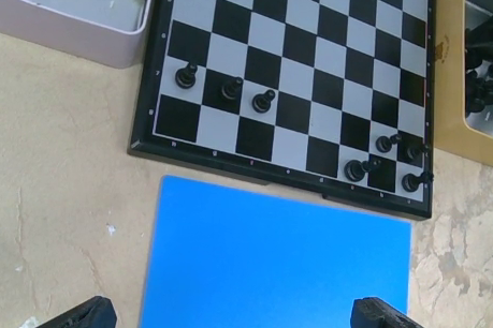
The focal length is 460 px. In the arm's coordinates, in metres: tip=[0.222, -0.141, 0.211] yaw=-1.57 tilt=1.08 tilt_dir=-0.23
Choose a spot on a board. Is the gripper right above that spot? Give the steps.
Board: pixel (314, 31)
Spot straight below the gripper: (135, 316)
Offset right in the picture ≈ 0.135 m
Offset up in the picture ≈ 0.249 m
Picture right, in the arm's axes = (cos(yaw), sin(yaw)) = (cos(-1.57), sin(-1.57)) = (0.001, -1.000)
Picture up, in the arm's axes = (-sin(yaw), cos(yaw)) = (1.000, 0.001)
Move = offset right · picture right + offset up · picture up = 0.135 · (0.001, -1.000) + 0.249 · (1.000, 0.001) = (0.249, -0.135) m
Target = tip + move = (0.222, -0.141) + (0.249, -0.135) = (0.471, -0.276) m
Length of the move = √(0.249² + (-0.135)²) = 0.283 m
Lined up (within 0.02 m)? 0.283 ≥ 0.02, so no
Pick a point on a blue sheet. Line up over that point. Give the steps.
Blue sheet: pixel (266, 263)
Spot straight below the gripper: (135, 316)
Offset right in the picture ≈ 0.099 m
Offset up in the picture ≈ 0.043 m
Picture right, in the arm's axes = (cos(yaw), sin(yaw)) = (cos(-1.57), sin(-1.57)) = (0.001, -1.000)
Picture up, in the arm's axes = (-sin(yaw), cos(yaw)) = (1.000, 0.001)
Move = offset right · picture right + offset up · picture up = 0.099 · (0.001, -1.000) + 0.043 · (1.000, 0.001) = (0.043, -0.099) m
Target = tip + move = (0.222, -0.141) + (0.043, -0.099) = (0.265, -0.240) m
Length of the move = √(0.043² + (-0.099)²) = 0.108 m
Lined up already (within 0.02 m)? 0.108 ≥ 0.02, so no
